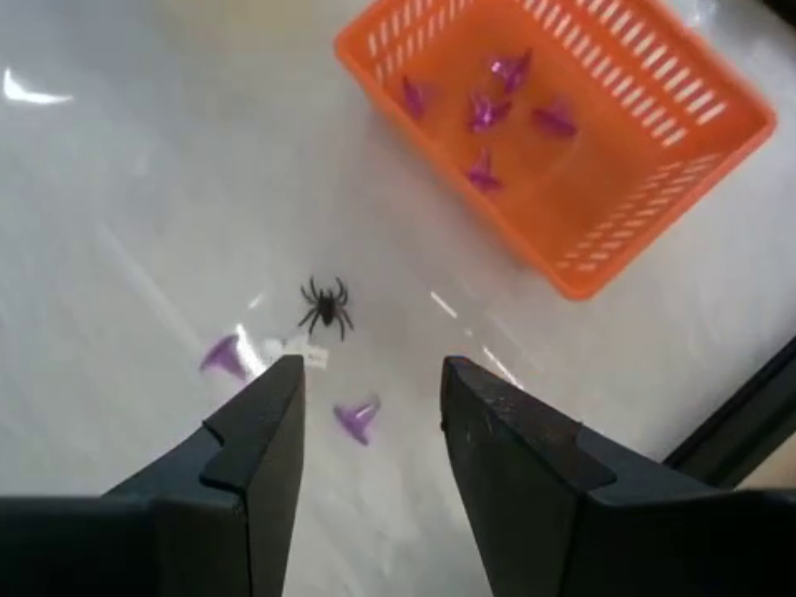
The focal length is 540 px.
left or right: which way does the small purple trinket at x=355, y=417 go to reach the orange basket at x=672, y=118? Right.
Is the orange basket at x=672, y=118 positioned on the right or on the left of the small spider at x=329, y=305, as seen in the image? Right.
As seen in this image, should the gripper go down or up to line up with the orange basket at x=672, y=118? Up.
Using the small spider at x=329, y=305 as the origin, is the small purple trinket at x=355, y=417 up or down along the image's vertical axis? Down.
Would a 0.3 m forward shift leave the gripper's fingertips beyond the small purple trinket at x=355, y=417? (Y/N) Y.
